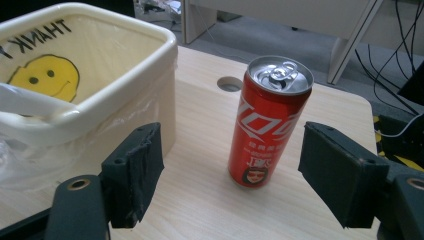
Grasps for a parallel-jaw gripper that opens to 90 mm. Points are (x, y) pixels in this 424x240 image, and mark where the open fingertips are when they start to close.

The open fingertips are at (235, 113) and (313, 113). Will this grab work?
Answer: Yes

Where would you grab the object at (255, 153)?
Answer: [[230, 89], [314, 113]]

